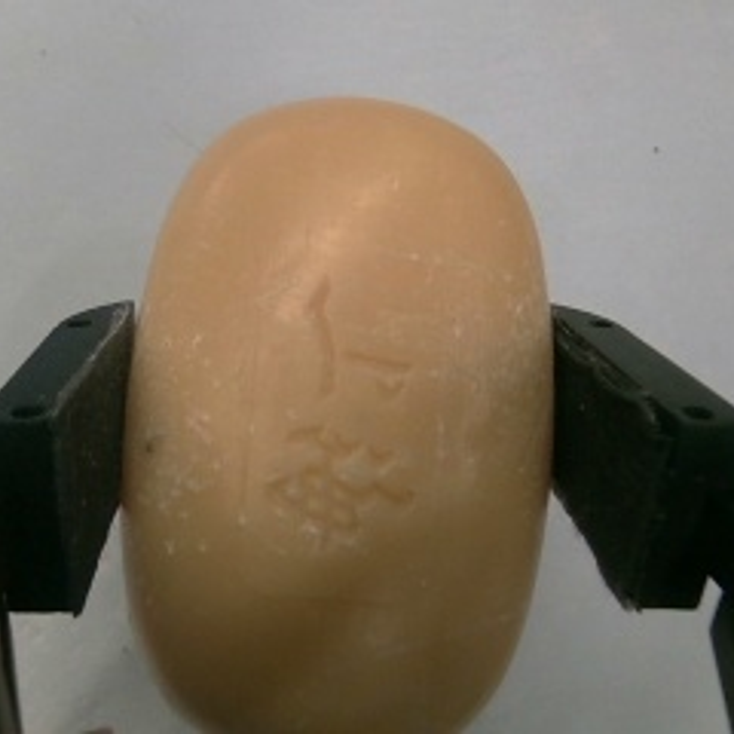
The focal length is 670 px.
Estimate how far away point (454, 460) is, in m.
0.076
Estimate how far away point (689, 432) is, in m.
0.068
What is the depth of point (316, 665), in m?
0.076
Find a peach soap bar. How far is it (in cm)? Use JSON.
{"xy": [337, 441], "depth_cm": 7.5}
